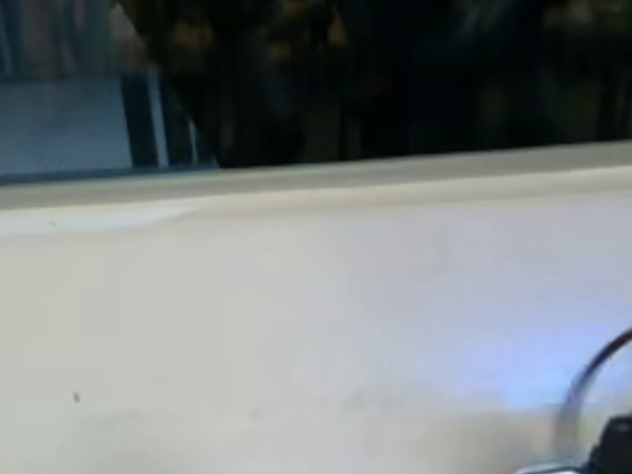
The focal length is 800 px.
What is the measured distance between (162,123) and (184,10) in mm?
104

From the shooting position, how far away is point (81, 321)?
74.4 centimetres

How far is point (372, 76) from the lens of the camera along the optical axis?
2.293 ft

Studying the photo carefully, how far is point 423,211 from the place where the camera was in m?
0.710

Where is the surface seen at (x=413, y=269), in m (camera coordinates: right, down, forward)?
(0.087, 0.029, 0.735)

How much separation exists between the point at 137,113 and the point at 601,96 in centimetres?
41.8

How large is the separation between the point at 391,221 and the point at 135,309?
25.1 cm

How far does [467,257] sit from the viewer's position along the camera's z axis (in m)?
0.734

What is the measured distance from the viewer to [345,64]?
693 millimetres

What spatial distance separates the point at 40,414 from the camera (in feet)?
2.589

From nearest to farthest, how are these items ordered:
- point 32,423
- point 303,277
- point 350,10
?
point 350,10
point 303,277
point 32,423

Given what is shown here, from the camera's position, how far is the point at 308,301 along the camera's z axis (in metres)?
0.743

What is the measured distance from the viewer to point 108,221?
699 millimetres

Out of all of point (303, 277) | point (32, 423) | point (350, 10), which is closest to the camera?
point (350, 10)

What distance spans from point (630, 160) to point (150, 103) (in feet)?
1.419

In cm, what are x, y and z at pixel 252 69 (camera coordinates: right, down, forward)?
(-5.7, -14.7, 68.8)

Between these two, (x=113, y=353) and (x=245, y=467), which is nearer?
(x=113, y=353)

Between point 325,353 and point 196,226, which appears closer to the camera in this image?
point 196,226

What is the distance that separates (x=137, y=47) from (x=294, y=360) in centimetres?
32.7

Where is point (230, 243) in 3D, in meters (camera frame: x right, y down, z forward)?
(-0.078, 0.005, 0.712)

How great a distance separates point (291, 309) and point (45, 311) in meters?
0.232

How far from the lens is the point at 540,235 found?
72.9 centimetres
